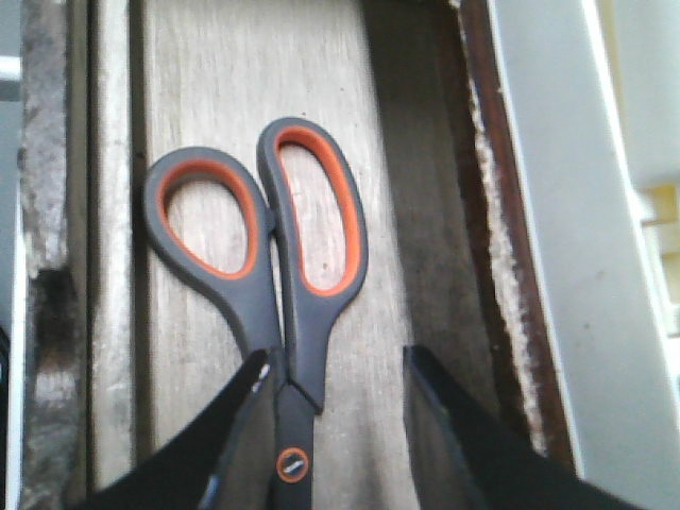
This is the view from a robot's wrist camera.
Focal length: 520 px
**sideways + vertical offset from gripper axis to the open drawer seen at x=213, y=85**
Left: 4.8 cm / up: 5.8 cm

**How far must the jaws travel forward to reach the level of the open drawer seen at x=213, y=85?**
10.6 cm

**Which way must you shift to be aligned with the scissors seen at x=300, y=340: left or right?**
Left

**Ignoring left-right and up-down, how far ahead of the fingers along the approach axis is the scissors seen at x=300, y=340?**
5.2 cm

